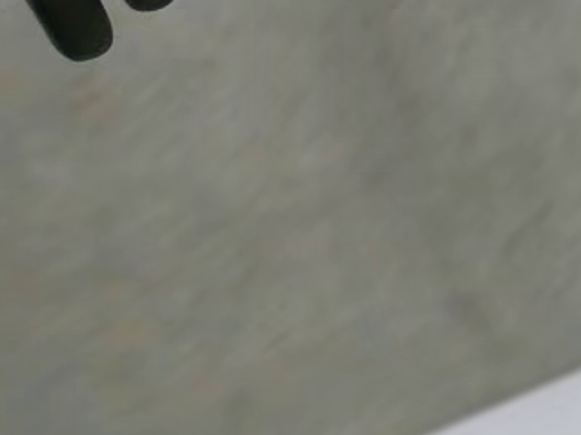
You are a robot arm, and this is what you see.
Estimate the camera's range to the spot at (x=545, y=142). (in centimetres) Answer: 70.9 cm.
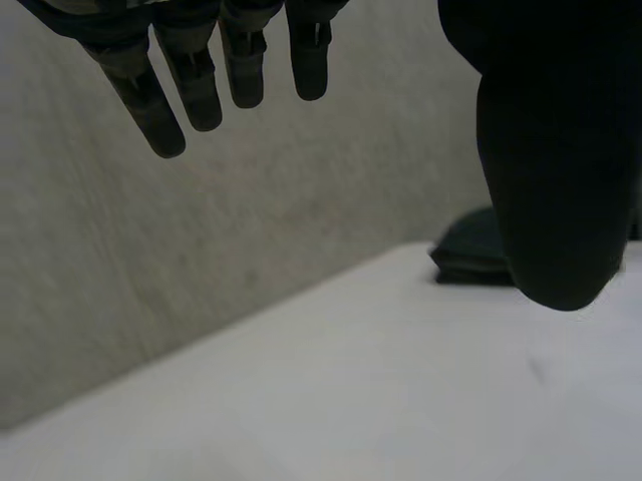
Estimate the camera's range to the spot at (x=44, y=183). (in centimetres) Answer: 55.6 cm.
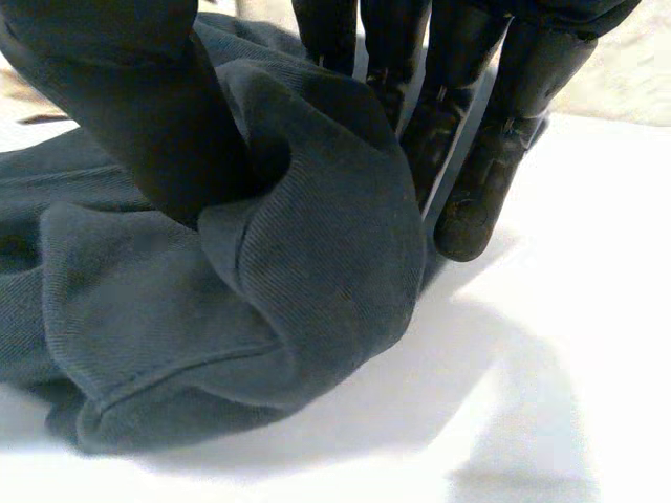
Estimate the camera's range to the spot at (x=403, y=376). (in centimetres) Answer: 14.9 cm.
